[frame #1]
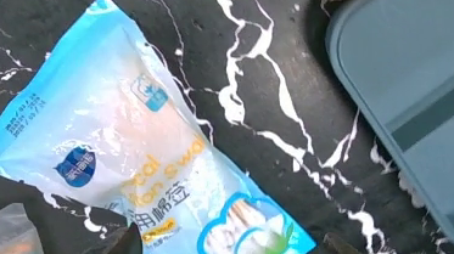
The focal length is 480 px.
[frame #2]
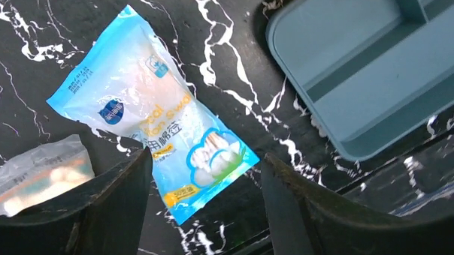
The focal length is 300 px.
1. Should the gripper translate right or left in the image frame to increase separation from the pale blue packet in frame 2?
right
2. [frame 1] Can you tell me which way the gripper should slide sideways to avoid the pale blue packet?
right
